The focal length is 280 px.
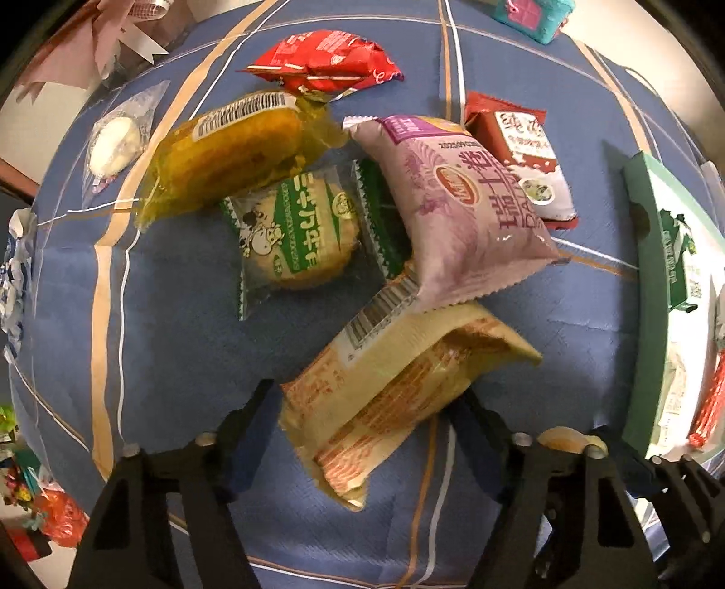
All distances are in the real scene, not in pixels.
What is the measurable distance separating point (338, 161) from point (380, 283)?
69 mm

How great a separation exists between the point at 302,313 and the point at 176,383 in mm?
81

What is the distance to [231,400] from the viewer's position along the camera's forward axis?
117mm

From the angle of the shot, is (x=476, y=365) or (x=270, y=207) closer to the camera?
(x=476, y=365)

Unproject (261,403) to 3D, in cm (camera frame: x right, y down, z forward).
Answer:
(-3.5, 3.3, 9.0)

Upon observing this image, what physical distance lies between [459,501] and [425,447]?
1.47 inches

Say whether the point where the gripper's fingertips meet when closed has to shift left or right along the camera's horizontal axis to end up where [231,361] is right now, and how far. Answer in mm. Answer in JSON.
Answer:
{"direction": "left", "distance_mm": 60}

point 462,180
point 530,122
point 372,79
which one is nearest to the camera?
point 462,180

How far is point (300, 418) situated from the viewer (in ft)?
0.31

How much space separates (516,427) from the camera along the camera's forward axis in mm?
108

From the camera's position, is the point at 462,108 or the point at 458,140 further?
the point at 462,108

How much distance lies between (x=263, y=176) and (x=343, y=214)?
0.05 meters

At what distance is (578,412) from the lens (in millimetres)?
106

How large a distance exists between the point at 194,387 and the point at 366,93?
0.19 metres

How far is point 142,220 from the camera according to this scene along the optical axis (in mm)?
104

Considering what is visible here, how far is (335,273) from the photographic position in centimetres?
10.9

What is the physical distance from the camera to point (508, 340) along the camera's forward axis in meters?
0.08

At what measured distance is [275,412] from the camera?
97 mm

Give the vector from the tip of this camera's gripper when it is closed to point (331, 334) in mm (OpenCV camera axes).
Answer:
(-12, -25, -12)

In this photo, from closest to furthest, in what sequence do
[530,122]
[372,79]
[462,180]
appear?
[462,180] → [530,122] → [372,79]

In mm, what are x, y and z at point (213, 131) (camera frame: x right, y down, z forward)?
(-64, -78, 90)

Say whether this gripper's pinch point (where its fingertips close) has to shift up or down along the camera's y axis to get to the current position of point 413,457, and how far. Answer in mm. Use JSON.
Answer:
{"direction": "down", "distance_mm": 31}

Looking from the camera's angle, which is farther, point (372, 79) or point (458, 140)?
point (372, 79)

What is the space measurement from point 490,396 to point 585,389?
2.40 inches

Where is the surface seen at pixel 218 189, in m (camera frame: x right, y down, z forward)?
(-0.069, -0.059, 0.113)

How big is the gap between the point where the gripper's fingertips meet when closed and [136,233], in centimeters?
17.0

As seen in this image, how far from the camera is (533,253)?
84 mm
